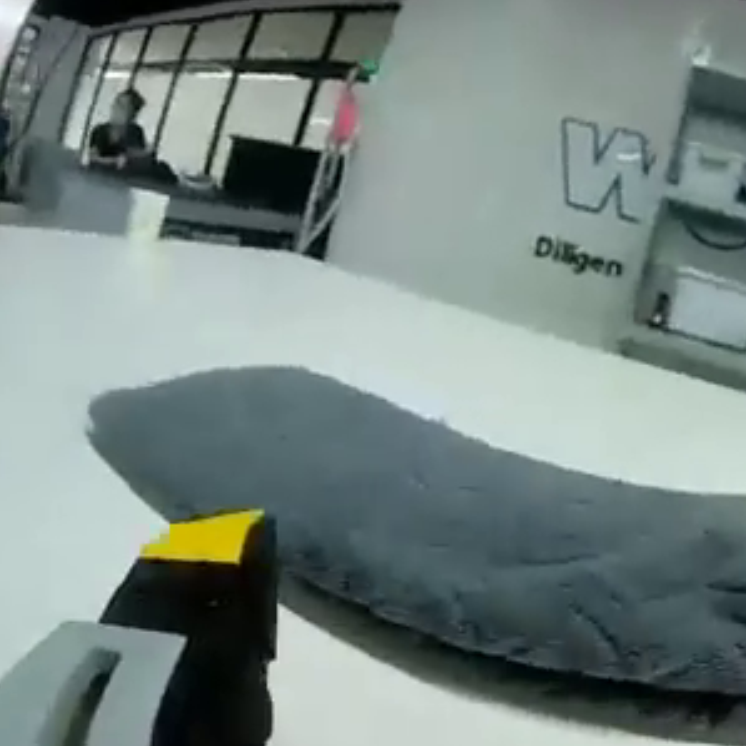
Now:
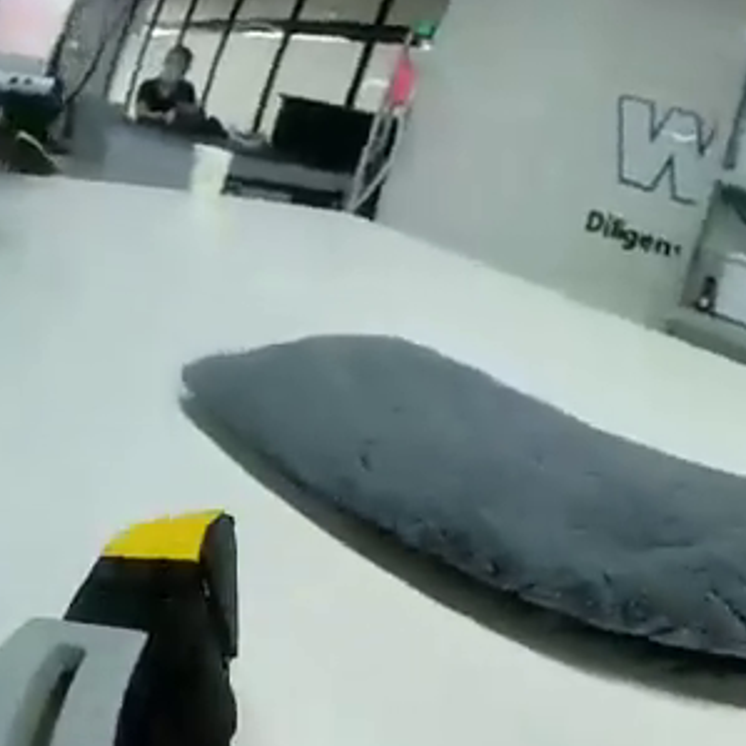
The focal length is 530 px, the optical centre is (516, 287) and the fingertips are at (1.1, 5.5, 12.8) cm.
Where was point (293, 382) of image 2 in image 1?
[190, 414]
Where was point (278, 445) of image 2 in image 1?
[174, 476]
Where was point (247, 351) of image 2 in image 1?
[152, 385]
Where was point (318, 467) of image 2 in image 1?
[208, 496]
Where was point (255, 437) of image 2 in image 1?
[154, 469]
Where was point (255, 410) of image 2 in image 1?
[155, 442]
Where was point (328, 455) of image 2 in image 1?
[217, 483]
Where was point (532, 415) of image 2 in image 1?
[422, 435]
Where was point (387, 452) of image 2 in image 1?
[271, 479]
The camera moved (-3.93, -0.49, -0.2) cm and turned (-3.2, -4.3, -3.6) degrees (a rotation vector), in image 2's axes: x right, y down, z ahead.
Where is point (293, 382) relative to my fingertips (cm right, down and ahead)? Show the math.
Same point in image 1: (190, 414)
Lens distortion: too large to triangulate
Estimated depth ≈ 23.6 cm
Right of the camera ≈ -10.7 cm
Down from the camera ≈ 4.6 cm
Offset = (right, down, depth) − fingertips = (-10.7, 4.6, 23.6) − (1.1, 5.5, 12.8) = (-11.8, -0.9, 10.8) cm
Would the fingertips close on that exact spot? no
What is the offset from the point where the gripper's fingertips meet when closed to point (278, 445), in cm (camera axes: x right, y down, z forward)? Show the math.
Same point in image 1: (174, 476)
Lens distortion: too large to triangulate
Estimated depth ≈ 19.9 cm
Right of the camera ≈ -10.0 cm
Down from the camera ≈ 6.6 cm
Offset = (right, down, depth) − fingertips = (-10.0, 6.6, 19.9) − (1.1, 5.5, 12.8) = (-11.1, 1.1, 7.1) cm
Would the fingertips close on that exact spot? no
